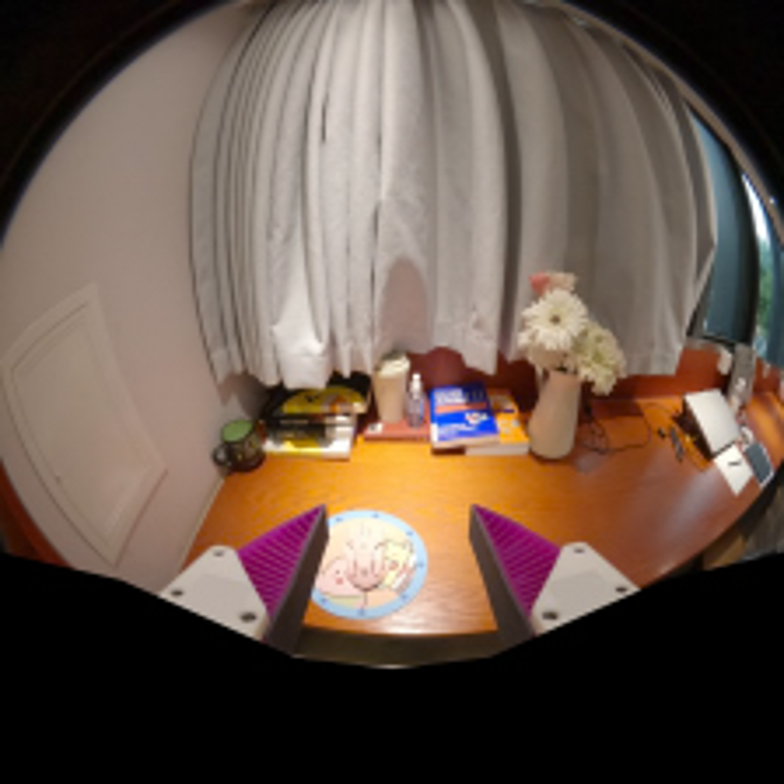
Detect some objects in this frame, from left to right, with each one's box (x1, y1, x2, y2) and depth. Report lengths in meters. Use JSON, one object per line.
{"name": "green mug", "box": [214, 420, 266, 472], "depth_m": 0.597}
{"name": "yellow book", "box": [280, 385, 368, 416], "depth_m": 0.725}
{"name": "round cartoon placemat", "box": [312, 511, 427, 620], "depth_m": 0.418}
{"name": "orange book", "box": [364, 399, 430, 441], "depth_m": 0.713}
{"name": "beige cup", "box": [371, 354, 410, 424], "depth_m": 0.661}
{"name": "clear plastic bottle", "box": [406, 374, 424, 427], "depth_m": 0.681}
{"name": "blue book", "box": [430, 382, 500, 448], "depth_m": 0.698}
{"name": "yellow book", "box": [466, 388, 528, 455], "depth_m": 0.656}
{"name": "white flower", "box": [518, 329, 567, 371], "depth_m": 0.503}
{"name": "white flower", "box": [522, 290, 588, 354], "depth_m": 0.459}
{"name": "white flower vase", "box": [528, 371, 581, 458], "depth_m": 0.595}
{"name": "white flower", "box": [550, 273, 578, 290], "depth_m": 0.467}
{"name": "white flower", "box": [564, 322, 626, 396], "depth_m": 0.463}

